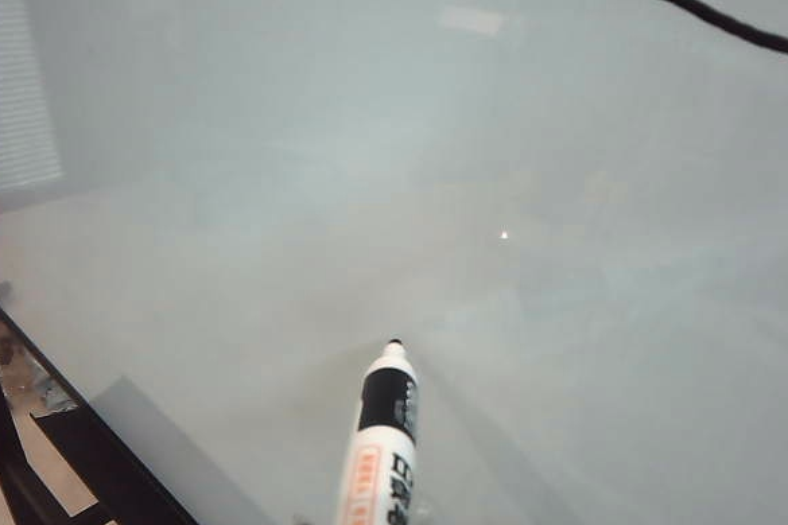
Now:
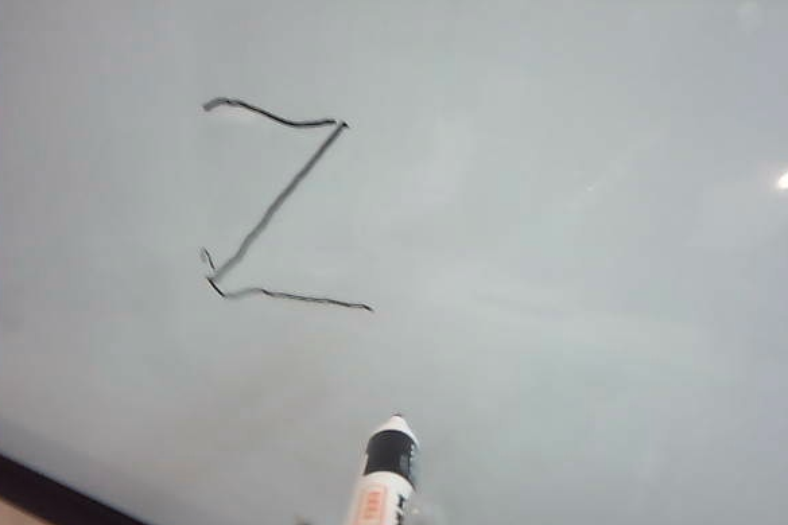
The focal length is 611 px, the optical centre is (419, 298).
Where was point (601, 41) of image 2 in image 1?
out of view
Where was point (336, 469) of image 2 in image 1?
out of view
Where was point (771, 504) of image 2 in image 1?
out of view
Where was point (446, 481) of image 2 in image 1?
out of view
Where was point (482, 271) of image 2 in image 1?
out of view
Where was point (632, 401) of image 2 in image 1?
out of view
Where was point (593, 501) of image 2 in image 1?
out of view
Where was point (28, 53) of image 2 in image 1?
out of view
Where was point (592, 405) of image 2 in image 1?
out of view
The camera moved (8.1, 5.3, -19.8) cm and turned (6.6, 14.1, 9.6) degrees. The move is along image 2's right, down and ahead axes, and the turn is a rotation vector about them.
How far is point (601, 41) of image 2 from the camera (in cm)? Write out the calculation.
Match in image 1: out of view, so can't triangulate
Estimated depth: about 26.5 cm
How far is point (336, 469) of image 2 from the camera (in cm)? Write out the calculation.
Match in image 1: out of view, so can't triangulate
Estimated depth: about 40.4 cm
